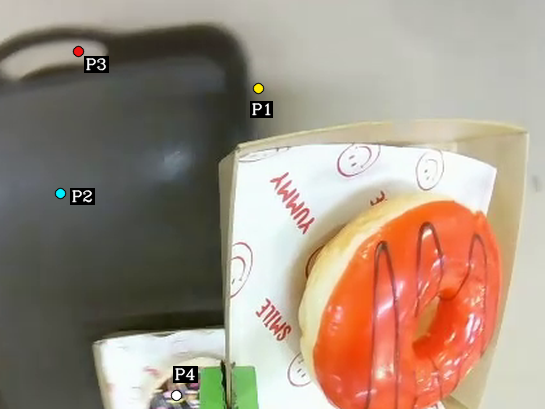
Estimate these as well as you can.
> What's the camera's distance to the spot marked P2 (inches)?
Roughly 13.1 inches
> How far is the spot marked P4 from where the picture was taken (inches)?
Roughly 13.2 inches
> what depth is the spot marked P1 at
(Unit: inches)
Roughly 13.2 inches
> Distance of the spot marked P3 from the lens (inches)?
Roughly 12.1 inches
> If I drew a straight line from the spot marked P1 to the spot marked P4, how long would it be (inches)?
Roughly 9.5 inches
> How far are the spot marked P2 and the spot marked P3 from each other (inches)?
Roughly 4.3 inches
